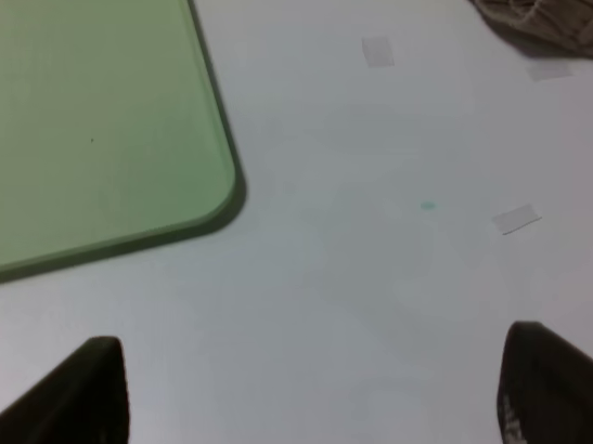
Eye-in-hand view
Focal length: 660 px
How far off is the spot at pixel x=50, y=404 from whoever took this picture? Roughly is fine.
around 8 cm
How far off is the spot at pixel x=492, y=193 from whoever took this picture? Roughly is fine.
around 42 cm
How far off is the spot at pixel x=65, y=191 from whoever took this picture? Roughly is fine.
around 41 cm
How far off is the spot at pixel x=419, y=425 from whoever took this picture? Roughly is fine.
around 35 cm
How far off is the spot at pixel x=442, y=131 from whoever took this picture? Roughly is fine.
around 44 cm
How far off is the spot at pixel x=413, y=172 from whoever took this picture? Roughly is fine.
around 43 cm
